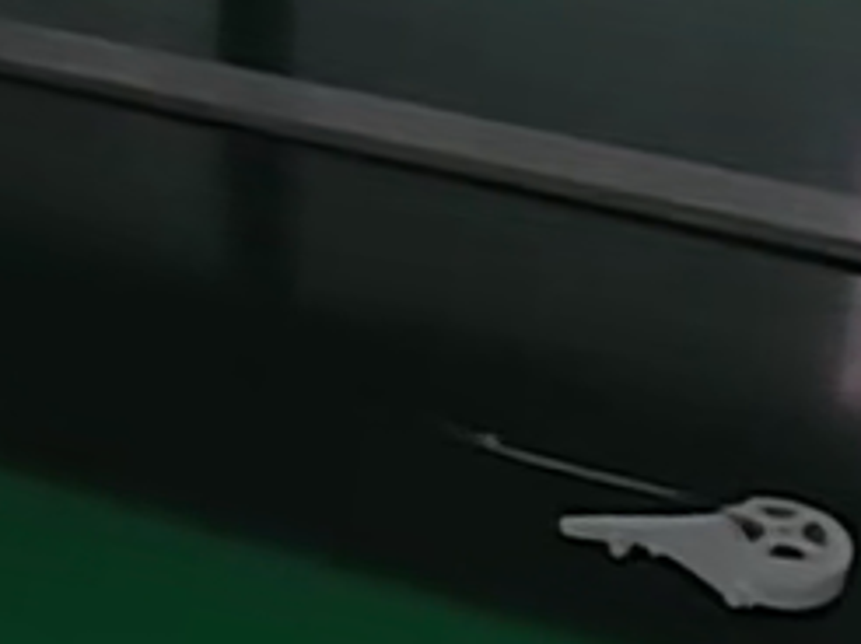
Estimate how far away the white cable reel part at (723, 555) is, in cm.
68.5
